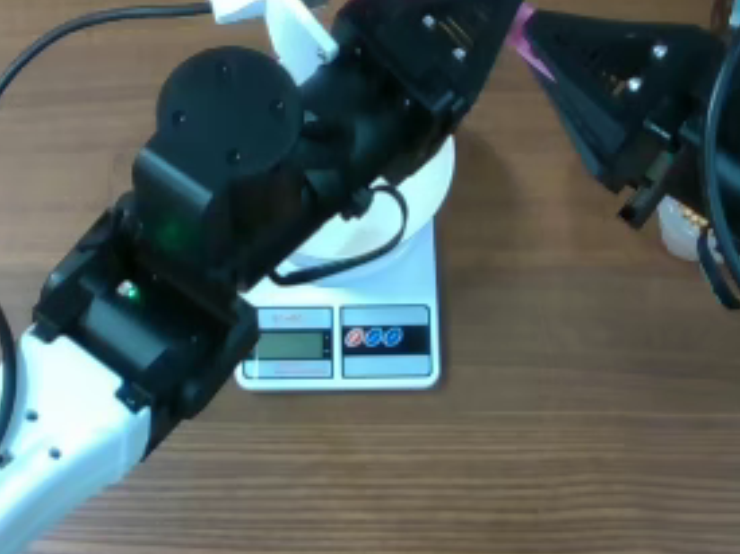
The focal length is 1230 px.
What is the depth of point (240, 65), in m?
0.469
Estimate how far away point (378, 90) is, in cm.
54.4
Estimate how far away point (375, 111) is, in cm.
54.3
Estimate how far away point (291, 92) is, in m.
0.465
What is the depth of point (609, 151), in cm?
58.5
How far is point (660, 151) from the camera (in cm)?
54.1
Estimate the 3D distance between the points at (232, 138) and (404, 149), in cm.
12.6
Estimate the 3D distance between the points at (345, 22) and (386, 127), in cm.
4.9
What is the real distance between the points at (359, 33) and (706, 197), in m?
0.176
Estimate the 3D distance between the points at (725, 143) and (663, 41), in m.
0.057
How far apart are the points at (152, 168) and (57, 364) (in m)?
0.092
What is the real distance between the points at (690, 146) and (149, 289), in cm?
23.9
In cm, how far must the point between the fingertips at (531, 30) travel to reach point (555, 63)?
2.8
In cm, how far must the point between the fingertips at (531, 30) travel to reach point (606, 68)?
4.2
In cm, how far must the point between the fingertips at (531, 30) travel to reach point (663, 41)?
6.3
